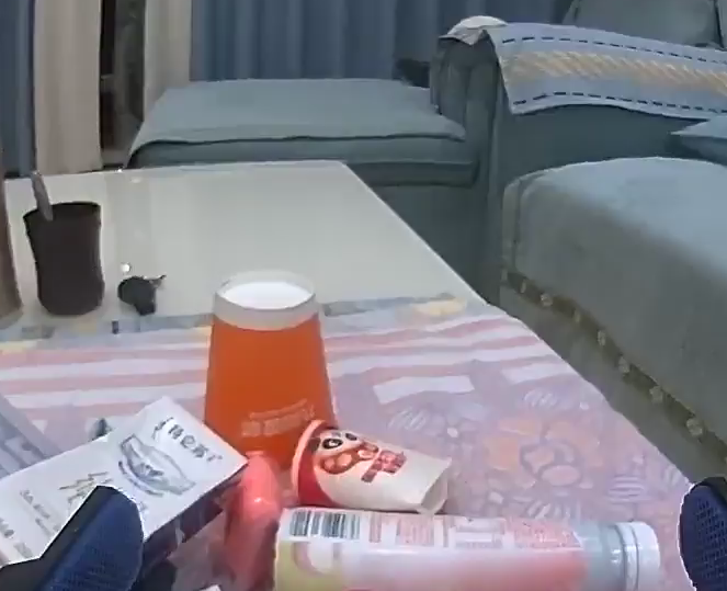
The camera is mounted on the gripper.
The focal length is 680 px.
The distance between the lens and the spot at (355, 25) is 226 cm.
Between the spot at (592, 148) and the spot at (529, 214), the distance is 20 cm.
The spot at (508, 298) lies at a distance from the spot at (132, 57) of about 168 cm.
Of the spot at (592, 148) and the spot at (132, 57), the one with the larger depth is the spot at (132, 57).
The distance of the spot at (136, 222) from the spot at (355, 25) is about 166 cm.
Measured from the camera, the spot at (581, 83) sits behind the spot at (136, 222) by 32 cm.
